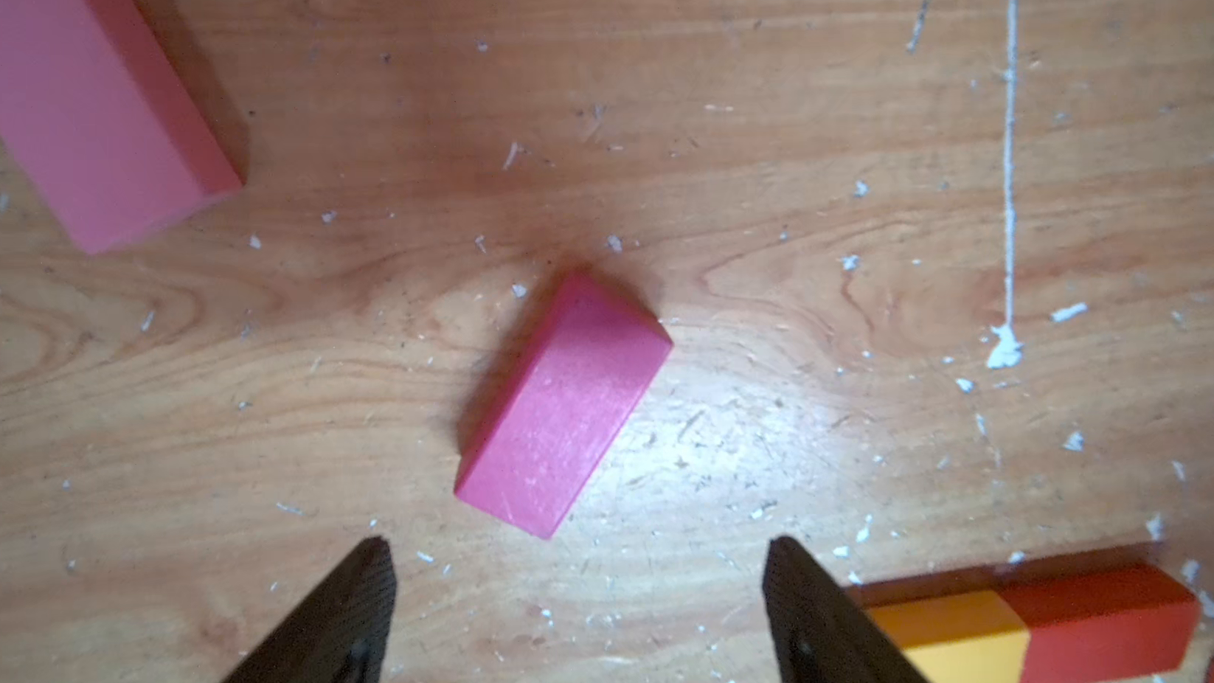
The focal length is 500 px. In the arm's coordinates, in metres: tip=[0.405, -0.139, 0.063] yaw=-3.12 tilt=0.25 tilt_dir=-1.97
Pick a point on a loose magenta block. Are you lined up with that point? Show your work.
Loose magenta block: pixel (562, 405)
Going straight down, the gripper lands at: (564, 465)
Error right in the image ~ 0.000 m
Error up in the image ~ 0.016 m
Image right, in the arm's axes = (cos(yaw), sin(yaw)) = (cos(-3.12), sin(-3.12)) = (-1.000, -0.022)
Image up, in the arm's axes = (-sin(yaw), cos(yaw)) = (0.022, -1.000)
Move = error right * image right + error up * image up = 0.000 * (-1.000, -0.022) + 0.016 * (0.022, -1.000) = (0.000, -0.016) m
Target = tip + move = (0.405, -0.139) + (0.000, -0.016) = (0.405, -0.155) m
Length of the move = sqrt(0.000**2 + (-0.016)**2) = 0.016 m
Lined up (within 0.02 m)? 0.016 < 0.02, so yes
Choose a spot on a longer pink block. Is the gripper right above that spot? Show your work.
Longer pink block: pixel (53, 53)
Going straight down, the gripper lands at: (564, 465)
Error right in the image ~ -0.096 m
Error up in the image ~ 0.089 m
Image right, in the arm's axes = (cos(yaw), sin(yaw)) = (cos(-3.12), sin(-3.12)) = (-1.000, -0.022)
Image up, in the arm's axes = (-sin(yaw), cos(yaw)) = (0.022, -1.000)
Move = error right * image right + error up * image up = -0.096 * (-1.000, -0.022) + 0.089 * (0.022, -1.000) = (0.098, -0.087) m
Target = tip + move = (0.405, -0.139) + (0.098, -0.087) = (0.503, -0.226) m
Length of the move = sqrt(0.098**2 + (-0.087)**2) = 0.131 m
Lined up (within 0.02 m)? 0.131 >= 0.02, so no
